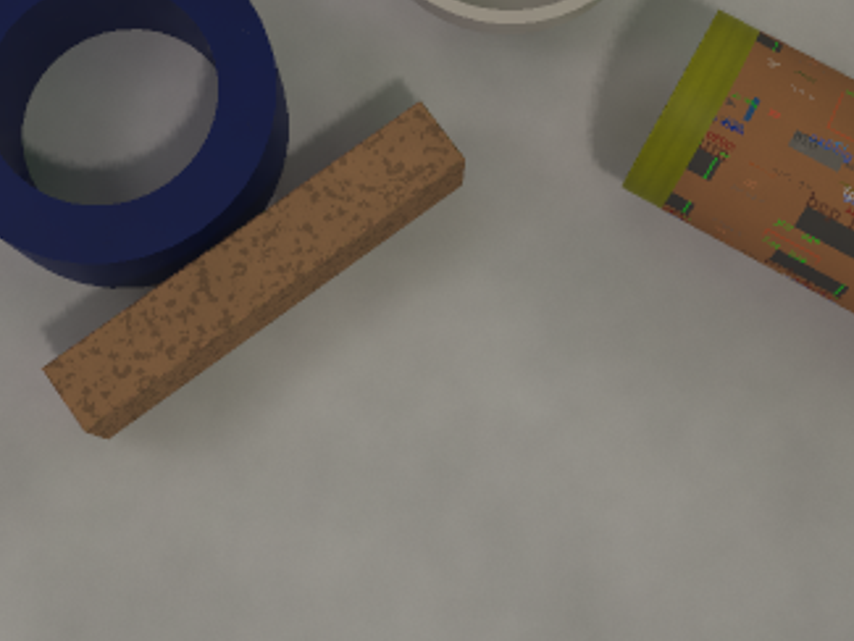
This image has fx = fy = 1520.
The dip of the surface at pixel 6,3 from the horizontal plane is 1 degree.
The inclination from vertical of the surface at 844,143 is 85 degrees.
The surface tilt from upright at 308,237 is 90 degrees.
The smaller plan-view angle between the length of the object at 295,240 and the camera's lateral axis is 36 degrees.
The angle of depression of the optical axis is 82 degrees.
